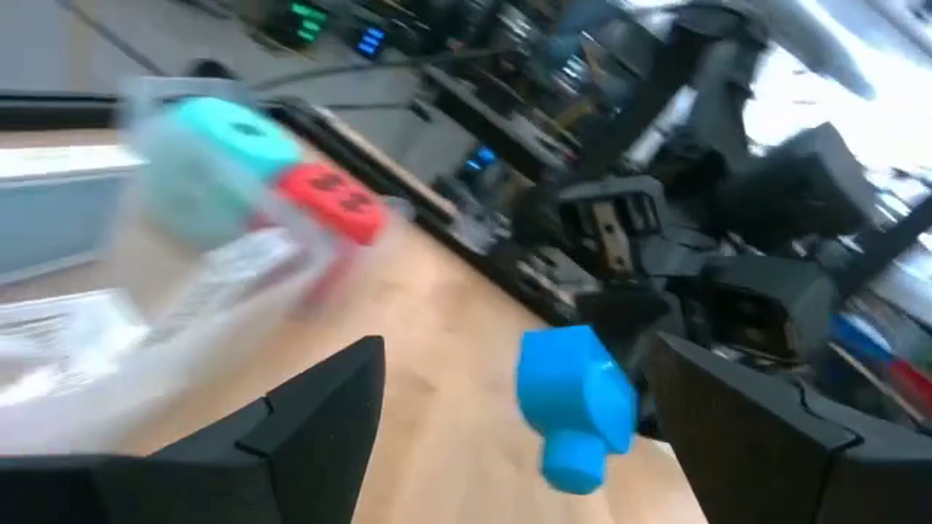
**Question:** Seen from the wrist camera, if a straight sideways move brings the gripper against the red die at pixel <325, 191>, which side of the red die at pixel <325, 191>, right or left, stays untouched?
**Answer:** left

**Question:** Suppose someone nudged the red die at pixel <325, 191> farther from the gripper. In the camera's view, would it shift left or right?
**Answer:** left

**Question:** Is the pixel column number of the cyan die at pixel <219, 150> higher than that of the image's centre column?
**Answer:** no

